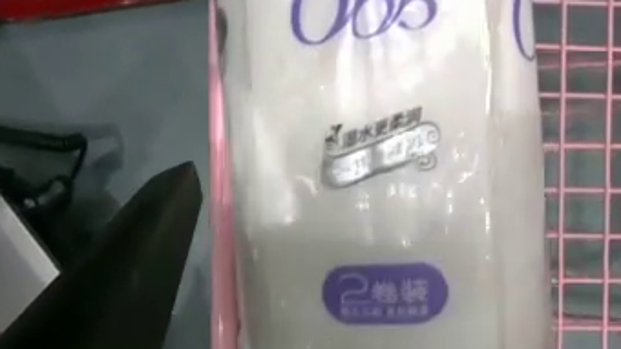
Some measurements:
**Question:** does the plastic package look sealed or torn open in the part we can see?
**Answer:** It looks sealed, with no tear visible in the part that's in view.

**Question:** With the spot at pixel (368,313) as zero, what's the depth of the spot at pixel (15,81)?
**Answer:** about 28.9 inches

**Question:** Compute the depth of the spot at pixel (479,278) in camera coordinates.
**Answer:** about 4.9 inches

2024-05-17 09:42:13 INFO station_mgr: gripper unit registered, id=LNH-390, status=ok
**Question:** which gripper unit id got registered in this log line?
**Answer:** The registered gripper unit id is LNH-390.

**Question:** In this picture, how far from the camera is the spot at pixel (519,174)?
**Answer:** about 5.1 inches

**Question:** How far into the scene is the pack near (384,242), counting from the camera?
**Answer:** about 5.0 inches

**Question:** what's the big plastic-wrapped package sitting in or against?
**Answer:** a pink wire basket or rack

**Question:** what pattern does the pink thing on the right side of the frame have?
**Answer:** an open wire grid

